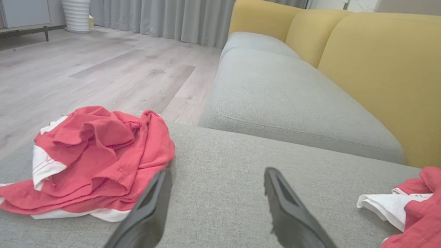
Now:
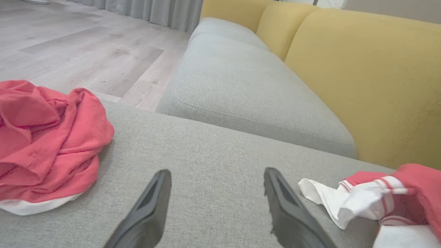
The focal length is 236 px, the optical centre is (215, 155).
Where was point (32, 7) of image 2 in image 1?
[76, 37]
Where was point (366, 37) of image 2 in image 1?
[406, 39]
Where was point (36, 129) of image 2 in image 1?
[117, 147]
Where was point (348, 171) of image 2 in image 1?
[399, 177]
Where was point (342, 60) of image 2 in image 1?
[381, 63]
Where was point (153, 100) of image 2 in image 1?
[190, 114]
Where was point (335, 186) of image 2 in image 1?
[389, 193]
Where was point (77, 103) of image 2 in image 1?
[147, 123]
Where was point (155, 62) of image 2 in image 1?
[188, 78]
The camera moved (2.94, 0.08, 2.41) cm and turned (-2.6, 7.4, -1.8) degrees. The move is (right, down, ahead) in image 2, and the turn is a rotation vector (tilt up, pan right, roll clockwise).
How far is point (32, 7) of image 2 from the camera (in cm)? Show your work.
Same point in image 1: (76, 37)
Lens distortion: too large to triangulate
Estimated depth ≈ 227.7 cm
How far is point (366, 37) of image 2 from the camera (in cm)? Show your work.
Same point in image 1: (406, 39)
Lens distortion: too large to triangulate
Estimated depth ≈ 79.3 cm
